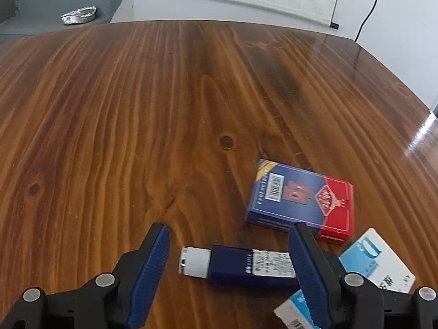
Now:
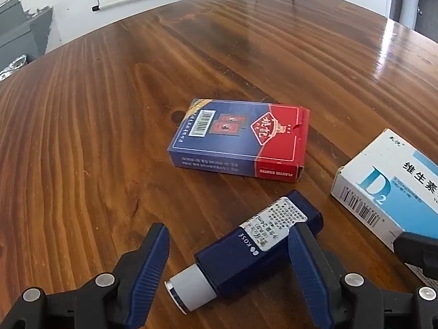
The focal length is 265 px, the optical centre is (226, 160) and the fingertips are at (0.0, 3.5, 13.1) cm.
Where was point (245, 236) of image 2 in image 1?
[250, 257]
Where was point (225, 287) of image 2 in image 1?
[216, 278]
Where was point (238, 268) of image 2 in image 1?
[231, 271]
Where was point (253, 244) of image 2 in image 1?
[250, 265]
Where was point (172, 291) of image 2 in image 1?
[182, 261]
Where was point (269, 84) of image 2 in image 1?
[306, 141]
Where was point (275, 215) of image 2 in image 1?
[278, 260]
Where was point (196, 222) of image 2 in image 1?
[213, 231]
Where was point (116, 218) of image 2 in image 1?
[152, 204]
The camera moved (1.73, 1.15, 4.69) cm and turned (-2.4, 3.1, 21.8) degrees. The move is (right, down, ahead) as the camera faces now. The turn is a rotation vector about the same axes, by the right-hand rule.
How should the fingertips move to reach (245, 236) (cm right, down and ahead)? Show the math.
Match in image 1: (250, 257)
Lens distortion: too large to triangulate
Depth by eye ≈ 12.6 cm
Right of the camera = (x - centre x) * depth / focal length = (245 - 226) * 12.6 / 265 = 0.9 cm
Down from the camera = (y - centre y) * depth / focal length = (236 - 160) * 12.6 / 265 = 3.6 cm
From the fingertips = (right, down, depth) - fingertips = (0.9, 3.6, 12.6) - (0.0, 3.5, 13.1) = (0.9, 0.1, -0.5) cm
Between the fingers? yes
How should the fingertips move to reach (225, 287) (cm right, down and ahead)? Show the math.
Match in image 1: (216, 278)
Lens distortion: too large to triangulate
Depth by eye ≈ 11.5 cm
Right of the camera ≈ 0.0 cm
Down from the camera ≈ 6.0 cm
From the fingertips = (right, down, depth) - fingertips = (0.0, 6.0, 11.5) - (0.0, 3.5, 13.1) = (0.0, 2.5, -1.6) cm
Between the fingers? no
